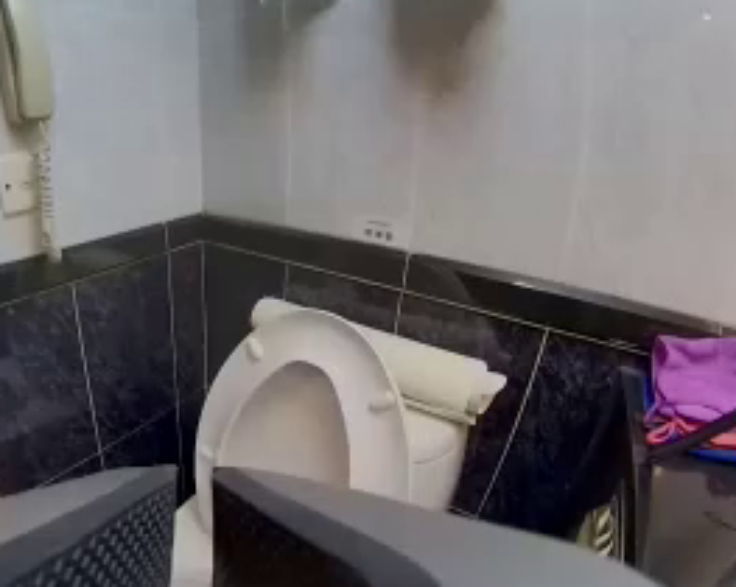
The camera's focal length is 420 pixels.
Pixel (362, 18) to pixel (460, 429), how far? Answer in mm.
647 mm
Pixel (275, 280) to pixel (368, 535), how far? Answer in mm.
786 mm
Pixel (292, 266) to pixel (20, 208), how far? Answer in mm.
503 mm
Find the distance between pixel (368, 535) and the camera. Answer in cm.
8.0 cm
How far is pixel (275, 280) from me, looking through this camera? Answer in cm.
84.1 cm
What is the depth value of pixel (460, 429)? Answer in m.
0.677 m
